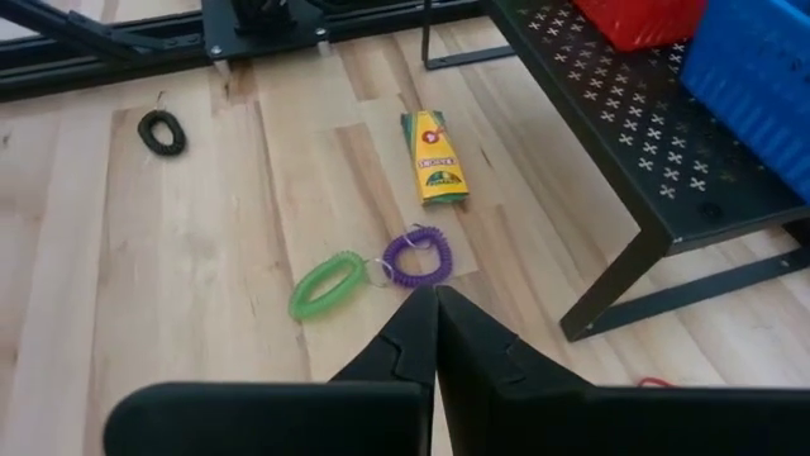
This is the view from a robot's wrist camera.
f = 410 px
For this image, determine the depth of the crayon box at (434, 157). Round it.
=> I'd estimate 34 cm.
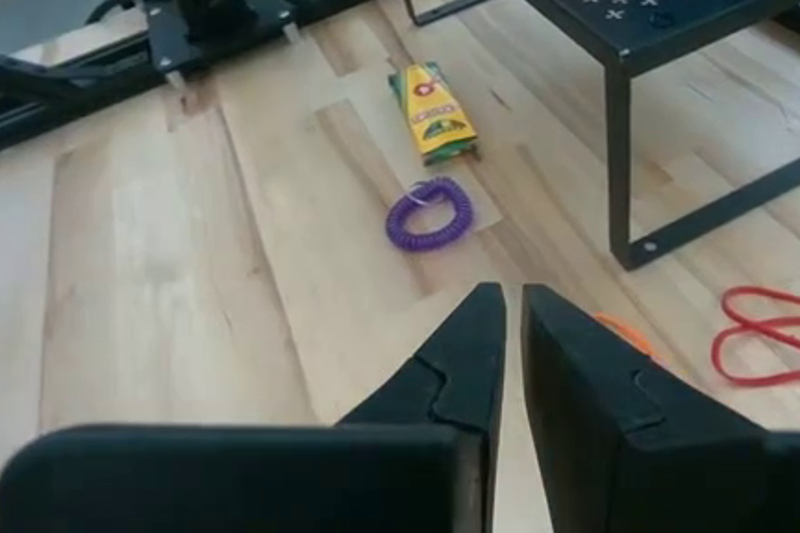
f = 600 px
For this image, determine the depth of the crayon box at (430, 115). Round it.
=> I'd estimate 40 cm.
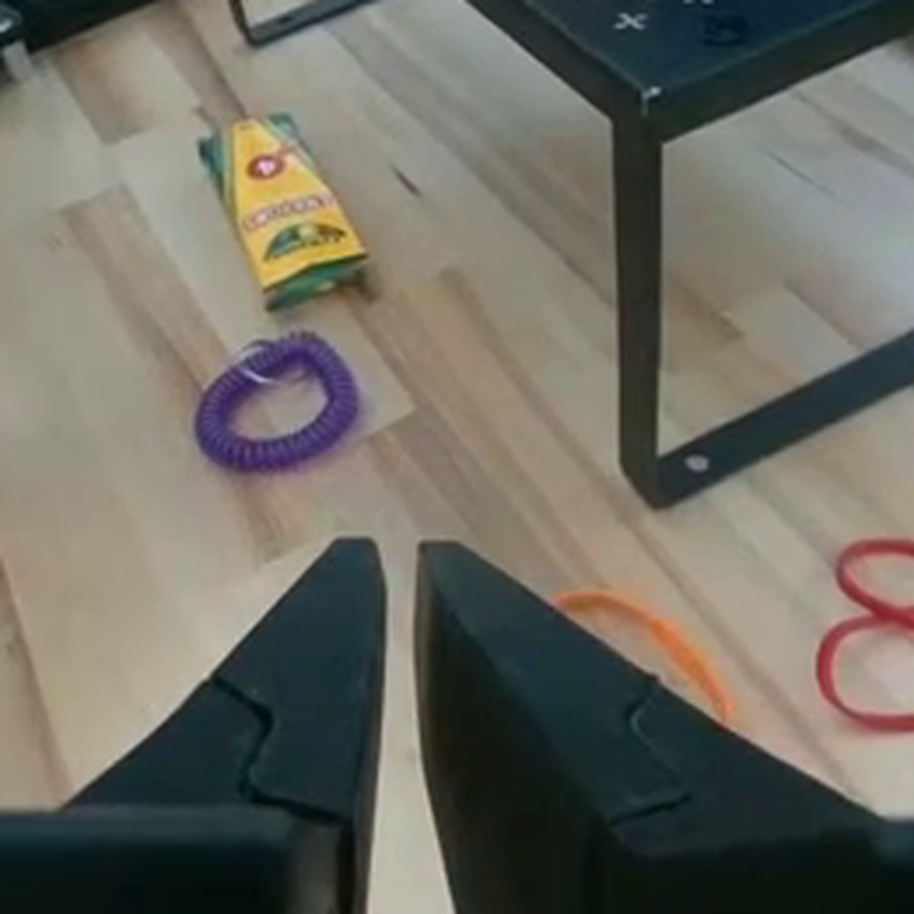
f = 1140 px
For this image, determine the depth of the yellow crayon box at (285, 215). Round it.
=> I'd estimate 40 cm.
